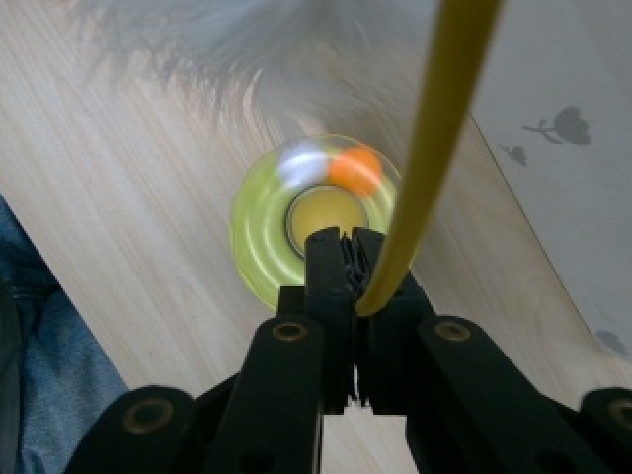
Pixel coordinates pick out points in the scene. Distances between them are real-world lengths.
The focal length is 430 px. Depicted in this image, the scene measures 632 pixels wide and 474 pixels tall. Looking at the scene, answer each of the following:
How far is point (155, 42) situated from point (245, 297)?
0.17m

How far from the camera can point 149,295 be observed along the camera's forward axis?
10.39 inches

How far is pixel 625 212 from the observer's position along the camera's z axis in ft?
0.62

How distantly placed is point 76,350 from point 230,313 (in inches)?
4.94

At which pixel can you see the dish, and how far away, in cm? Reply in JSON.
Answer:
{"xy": [265, 237], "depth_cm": 16.9}

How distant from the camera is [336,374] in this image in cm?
8.3

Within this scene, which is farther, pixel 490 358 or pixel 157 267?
pixel 157 267

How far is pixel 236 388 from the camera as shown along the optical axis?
2.36 inches

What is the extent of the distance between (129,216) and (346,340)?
217 millimetres

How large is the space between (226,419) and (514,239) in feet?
0.86

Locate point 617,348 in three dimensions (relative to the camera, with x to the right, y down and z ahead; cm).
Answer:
(18.2, 6.8, 26.1)

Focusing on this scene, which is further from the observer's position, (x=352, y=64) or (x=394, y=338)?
(x=352, y=64)

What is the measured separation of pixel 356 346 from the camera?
86 millimetres

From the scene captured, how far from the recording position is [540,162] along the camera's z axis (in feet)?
0.74

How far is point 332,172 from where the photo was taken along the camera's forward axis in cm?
17.1

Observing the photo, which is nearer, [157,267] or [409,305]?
[409,305]

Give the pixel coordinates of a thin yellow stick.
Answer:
(427, 149)

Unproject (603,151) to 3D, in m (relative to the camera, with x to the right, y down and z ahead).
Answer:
(0.120, -0.036, 0.180)

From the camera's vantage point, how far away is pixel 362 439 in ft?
0.91
